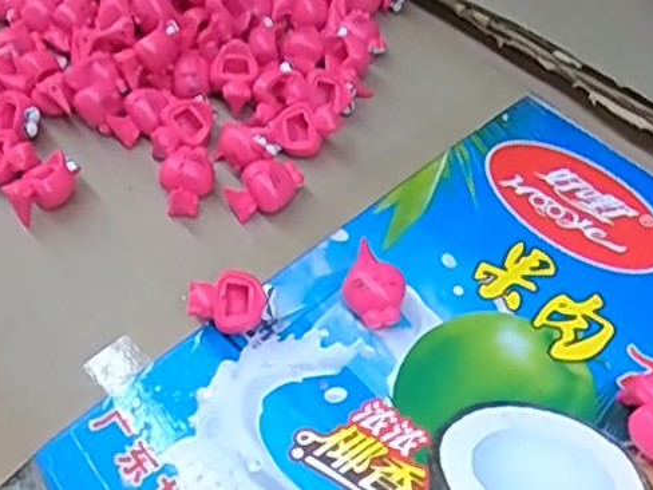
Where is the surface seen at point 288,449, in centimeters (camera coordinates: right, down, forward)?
(-1.5, 7.9, 30.3)

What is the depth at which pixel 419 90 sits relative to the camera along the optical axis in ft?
1.403

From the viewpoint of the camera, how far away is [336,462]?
0.300m

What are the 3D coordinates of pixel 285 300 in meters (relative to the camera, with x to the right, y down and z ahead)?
(-0.018, 0.024, 0.341)

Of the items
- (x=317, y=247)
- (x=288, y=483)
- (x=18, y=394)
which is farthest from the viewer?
(x=317, y=247)

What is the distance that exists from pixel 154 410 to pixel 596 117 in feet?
0.845

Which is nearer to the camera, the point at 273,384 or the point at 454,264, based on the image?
the point at 273,384

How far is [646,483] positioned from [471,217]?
0.137 metres

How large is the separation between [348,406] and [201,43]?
8.63 inches

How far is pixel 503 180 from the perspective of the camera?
38.4 cm

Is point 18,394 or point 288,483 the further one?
point 18,394

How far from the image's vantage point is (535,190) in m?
0.380

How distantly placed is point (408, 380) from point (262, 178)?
11.3cm

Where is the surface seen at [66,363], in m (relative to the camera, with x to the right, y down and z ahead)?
(-0.110, 0.050, 0.330)

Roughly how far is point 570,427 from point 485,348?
0.149ft

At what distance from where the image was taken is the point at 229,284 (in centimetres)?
33.0

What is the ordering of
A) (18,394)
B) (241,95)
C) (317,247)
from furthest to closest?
(241,95), (317,247), (18,394)

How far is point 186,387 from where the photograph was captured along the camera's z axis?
0.321 meters

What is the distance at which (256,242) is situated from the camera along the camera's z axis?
1.205 feet

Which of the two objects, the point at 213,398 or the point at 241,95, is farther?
the point at 241,95

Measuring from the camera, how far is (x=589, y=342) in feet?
1.076

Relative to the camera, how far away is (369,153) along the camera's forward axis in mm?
397

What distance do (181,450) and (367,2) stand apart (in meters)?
0.274
